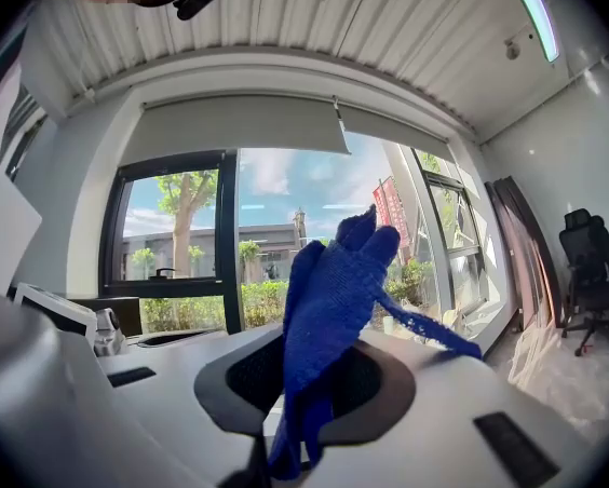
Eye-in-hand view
The point at (159, 215) is further than the cloth at pixel (329, 311) by how much?
(1) 0.744 meters
(2) 1.313 meters
(3) 2.317 meters
=> 1
Is the point at (299, 177) in front of the point at (235, 170), as seen from the camera?
(1) Yes
(2) No
=> 2
Compare the depth of the point at (291, 240) and the point at (203, 287); which is closer to the camera?
(1) the point at (203, 287)
(2) the point at (291, 240)
=> 1
